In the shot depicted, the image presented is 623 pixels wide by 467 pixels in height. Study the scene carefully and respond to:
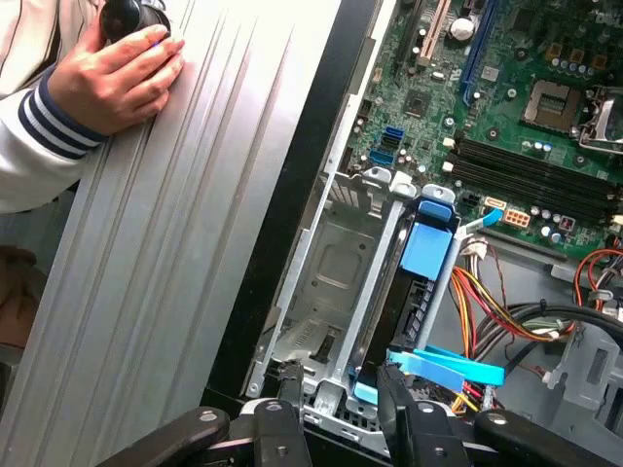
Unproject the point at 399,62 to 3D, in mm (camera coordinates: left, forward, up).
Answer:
(-81, 353, 162)

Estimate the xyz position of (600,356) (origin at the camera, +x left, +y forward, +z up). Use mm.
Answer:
(-216, 284, -88)

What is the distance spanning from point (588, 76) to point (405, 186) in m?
0.252

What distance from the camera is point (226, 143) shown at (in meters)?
0.400

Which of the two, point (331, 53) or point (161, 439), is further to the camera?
point (331, 53)

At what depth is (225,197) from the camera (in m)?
0.398

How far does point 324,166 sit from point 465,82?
8.30 inches

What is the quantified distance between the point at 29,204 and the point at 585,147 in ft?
2.034

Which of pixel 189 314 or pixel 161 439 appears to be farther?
pixel 189 314

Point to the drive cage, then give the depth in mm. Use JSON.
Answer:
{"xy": [380, 271], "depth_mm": 218}

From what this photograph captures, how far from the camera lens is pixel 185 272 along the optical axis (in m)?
0.402

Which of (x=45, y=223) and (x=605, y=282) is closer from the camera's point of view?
(x=605, y=282)

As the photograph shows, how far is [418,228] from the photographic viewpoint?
0.211 metres

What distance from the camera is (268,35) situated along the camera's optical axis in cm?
39.8

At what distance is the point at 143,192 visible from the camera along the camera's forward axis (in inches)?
16.12

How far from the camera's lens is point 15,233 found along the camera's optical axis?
741 millimetres

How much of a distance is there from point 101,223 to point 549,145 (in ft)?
1.462

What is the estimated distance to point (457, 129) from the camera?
0.329m
